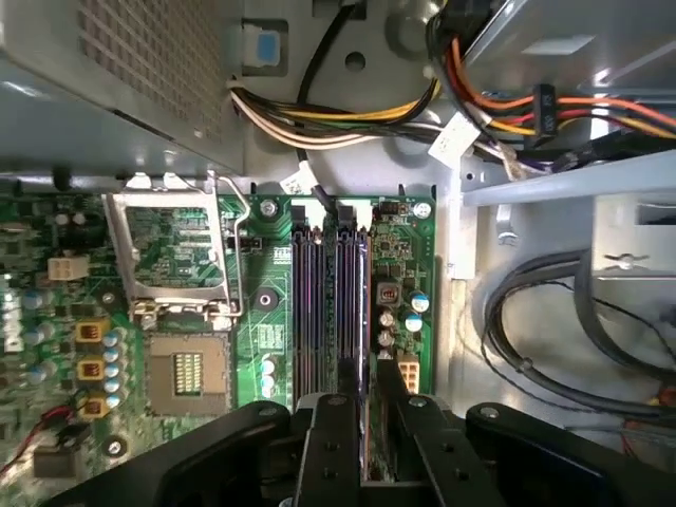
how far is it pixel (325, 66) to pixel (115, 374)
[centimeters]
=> about 17.5 cm
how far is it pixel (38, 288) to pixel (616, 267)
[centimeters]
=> about 25.0 cm
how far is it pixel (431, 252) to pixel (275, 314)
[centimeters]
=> about 8.0 cm
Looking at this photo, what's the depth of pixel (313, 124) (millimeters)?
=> about 187 mm
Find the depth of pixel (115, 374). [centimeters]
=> about 19.2 cm
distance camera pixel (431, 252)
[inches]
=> about 7.8 in
